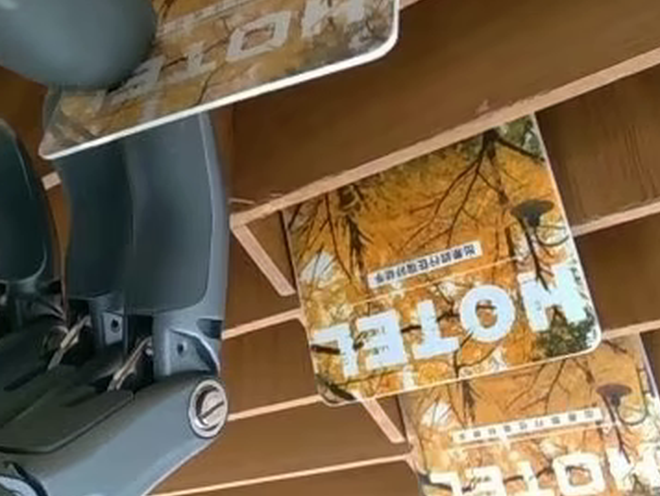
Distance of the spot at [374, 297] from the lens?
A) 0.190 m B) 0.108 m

A

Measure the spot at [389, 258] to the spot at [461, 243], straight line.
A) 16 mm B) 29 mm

A

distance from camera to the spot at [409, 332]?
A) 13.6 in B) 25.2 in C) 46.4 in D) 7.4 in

D

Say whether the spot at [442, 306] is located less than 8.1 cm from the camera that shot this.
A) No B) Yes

A

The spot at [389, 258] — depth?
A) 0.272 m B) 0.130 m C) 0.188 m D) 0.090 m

C

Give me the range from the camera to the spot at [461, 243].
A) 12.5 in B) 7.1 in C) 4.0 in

B

